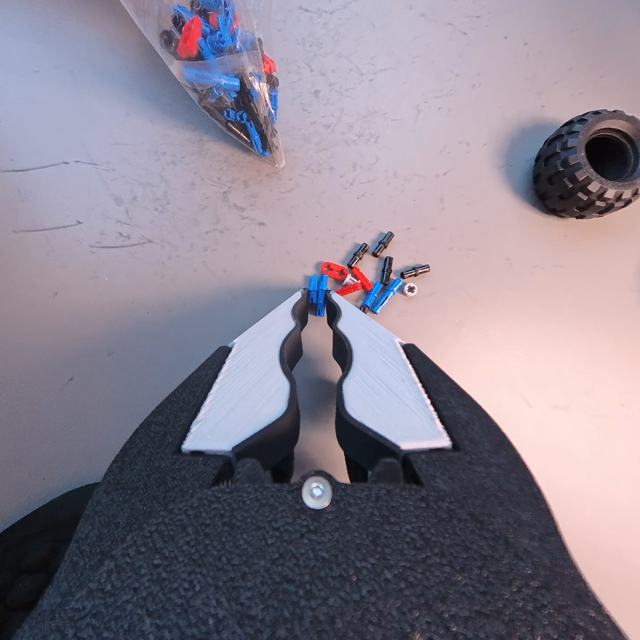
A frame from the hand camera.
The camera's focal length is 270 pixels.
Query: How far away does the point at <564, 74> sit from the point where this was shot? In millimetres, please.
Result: Depth: 169 millimetres.
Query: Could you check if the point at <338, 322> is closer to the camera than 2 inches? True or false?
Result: false
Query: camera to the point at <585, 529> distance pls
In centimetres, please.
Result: Maybe 14.9 centimetres.
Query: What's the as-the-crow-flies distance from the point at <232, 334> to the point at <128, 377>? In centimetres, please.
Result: 6.1 centimetres
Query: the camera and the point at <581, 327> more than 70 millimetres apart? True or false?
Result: true
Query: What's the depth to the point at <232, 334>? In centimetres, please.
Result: It's roughly 15.2 centimetres from the lens.
